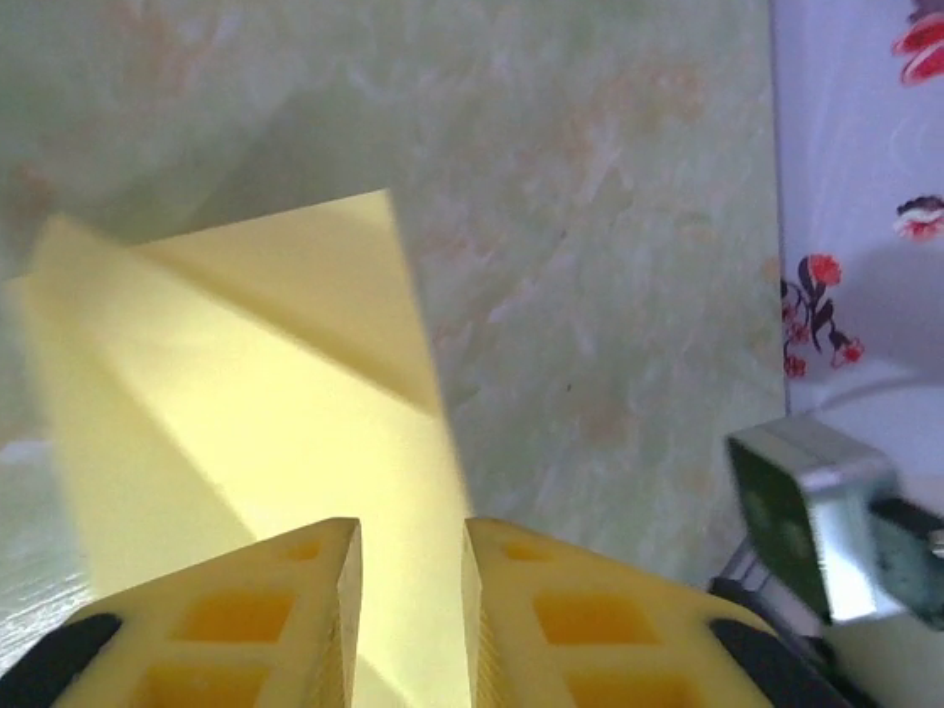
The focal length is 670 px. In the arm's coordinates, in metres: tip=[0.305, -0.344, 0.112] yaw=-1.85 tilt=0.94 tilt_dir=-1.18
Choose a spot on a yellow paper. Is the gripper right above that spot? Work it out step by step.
Yellow paper: at (237, 377)
Where the gripper would land: (141, 430)
Error right in the picture ≈ 0.014 m
Error up in the picture ≈ 0.013 m
Picture right, in the arm's axes = (cos(yaw), sin(yaw)) = (cos(-1.85), sin(-1.85)) = (-0.276, -0.961)
Picture up, in the arm's axes = (-sin(yaw), cos(yaw)) = (0.961, -0.276)
Move = error right × picture right + error up × picture up = 0.014 × (-0.276, -0.961) + 0.013 × (0.961, -0.276) = (0.009, -0.017) m
New position = tip + move = (0.305, -0.344) + (0.009, -0.017) = (0.314, -0.361) m
Length of the move = √(0.009² + (-0.017)²) = 0.019 m
Lined up (within 0.02 m)? 0.019 < 0.02, so yes
